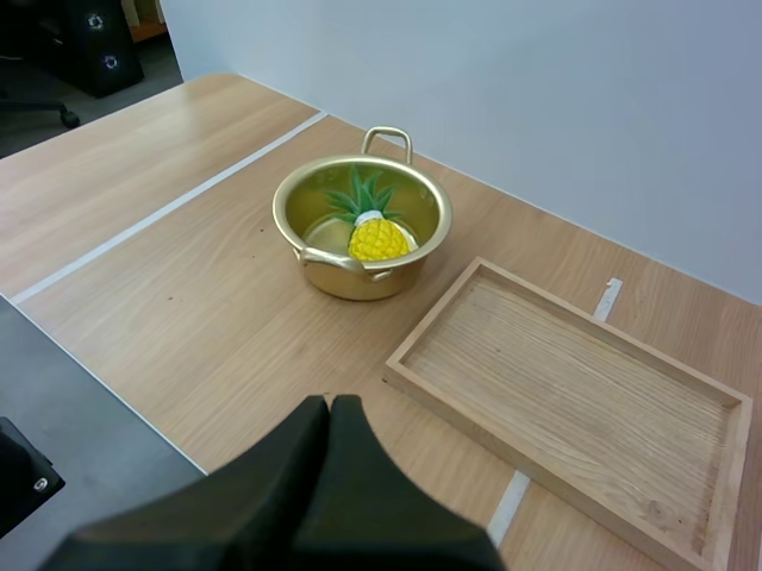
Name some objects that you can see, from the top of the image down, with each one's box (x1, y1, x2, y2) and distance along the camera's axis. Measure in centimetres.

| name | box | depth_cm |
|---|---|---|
| black speaker | [30, 0, 143, 96] | 179.8 |
| gold metal pot | [273, 126, 452, 300] | 46.2 |
| yellow toy pineapple | [326, 165, 411, 262] | 42.3 |
| wooden tray | [385, 258, 751, 571] | 35.6 |

